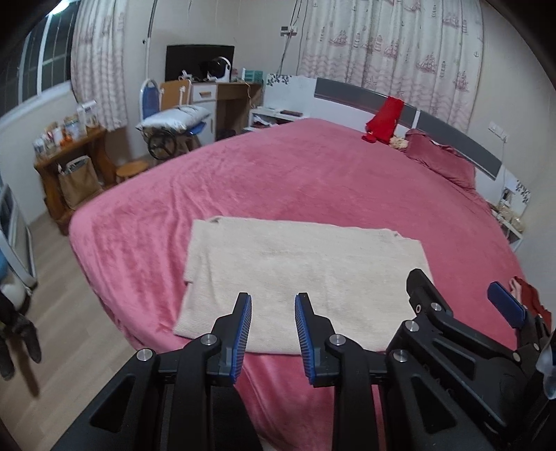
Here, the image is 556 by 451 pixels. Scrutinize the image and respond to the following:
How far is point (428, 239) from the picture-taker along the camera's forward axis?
0.470m

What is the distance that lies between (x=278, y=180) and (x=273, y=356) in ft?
1.514

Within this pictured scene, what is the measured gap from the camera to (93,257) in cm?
30.2

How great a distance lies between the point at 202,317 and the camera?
0.265m

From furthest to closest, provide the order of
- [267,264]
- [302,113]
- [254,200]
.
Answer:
[302,113] > [254,200] > [267,264]

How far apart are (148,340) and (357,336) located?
293 millimetres

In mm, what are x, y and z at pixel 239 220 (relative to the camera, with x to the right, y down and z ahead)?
(-67, -41, 419)

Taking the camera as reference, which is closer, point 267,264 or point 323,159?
point 267,264

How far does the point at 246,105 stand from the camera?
1.841 metres

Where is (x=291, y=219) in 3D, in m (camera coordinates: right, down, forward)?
(0.037, -0.046, 0.449)

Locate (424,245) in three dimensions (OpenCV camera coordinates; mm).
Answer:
(386, 11, 449)

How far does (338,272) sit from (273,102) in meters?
1.960

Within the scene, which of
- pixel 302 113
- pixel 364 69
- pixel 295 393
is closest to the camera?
pixel 295 393

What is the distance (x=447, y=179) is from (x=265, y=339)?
151.2 cm

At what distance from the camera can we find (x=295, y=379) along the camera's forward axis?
219 millimetres

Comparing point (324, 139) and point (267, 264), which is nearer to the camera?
point (267, 264)

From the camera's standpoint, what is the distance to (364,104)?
1.340 meters

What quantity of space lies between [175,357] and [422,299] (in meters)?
0.158

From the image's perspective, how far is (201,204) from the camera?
1.492ft

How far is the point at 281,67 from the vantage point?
1.514 m

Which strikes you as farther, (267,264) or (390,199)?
(390,199)

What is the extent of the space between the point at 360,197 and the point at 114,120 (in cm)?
164.6

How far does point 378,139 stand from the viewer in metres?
1.365
